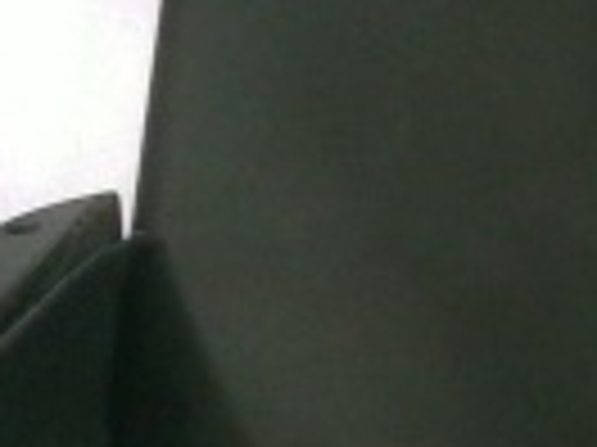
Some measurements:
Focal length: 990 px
Prompt: Give me the range from the camera to the case at (513, 223). Use centimetres. Answer in JSON.
Response: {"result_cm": 9.2}

Prompt: Could you tell me how far apart the case at (513, 223) and pixel (386, 395) really are, in centimetres? Answer in JSON.
Response: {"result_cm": 2.0}

Prompt: From the camera, how far is pixel (594, 191), in centimetres? Answer in JSON.
Response: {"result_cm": 9.2}

Prompt: Give the depth of pixel (386, 395) relative to the camera. Use centimetres. Answer in JSON.
Response: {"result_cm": 9.0}

